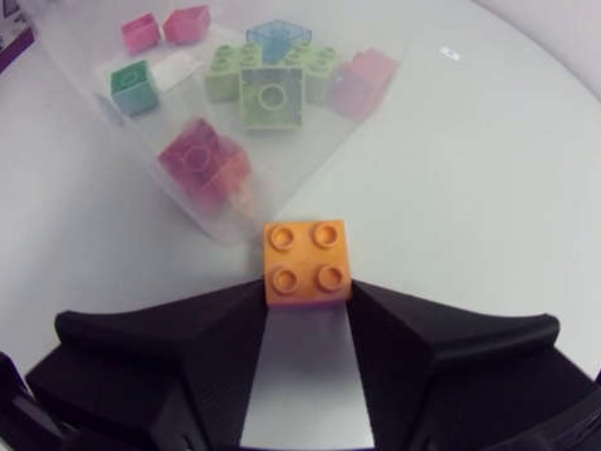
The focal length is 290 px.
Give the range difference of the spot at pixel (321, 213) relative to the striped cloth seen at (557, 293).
I don't see the striped cloth anywhere in the frame.

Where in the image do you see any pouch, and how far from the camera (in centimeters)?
The camera can't see the pouch from here.

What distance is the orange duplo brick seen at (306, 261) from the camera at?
9.8 cm

